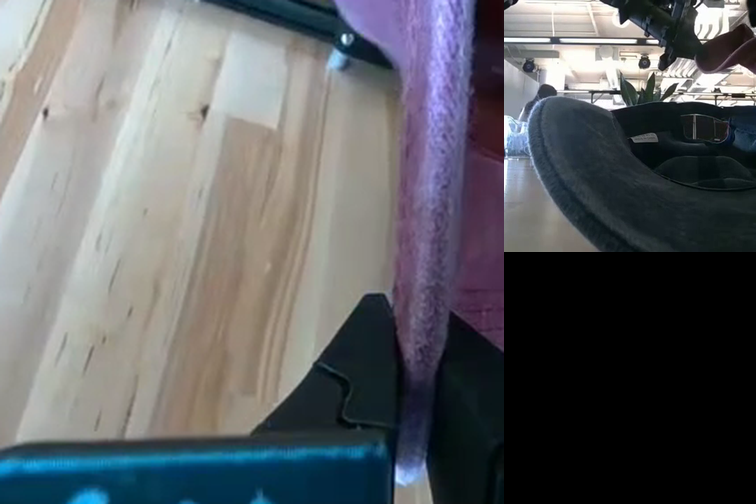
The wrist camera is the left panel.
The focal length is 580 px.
> Determine whether the spot at 499,387 is positioned at a distance of less than 130 millimeters from the camera. Return a boolean.
True
> How far is the spot at 325,316 from where the picture was taken?
Approximately 337 millimeters.
> Given the spot at 329,139 and the spot at 194,266, return the one farther from the camera.
The spot at 329,139.
> what's the real distance the spot at 331,147 to the spot at 329,139
Straight line: 7 millimeters.
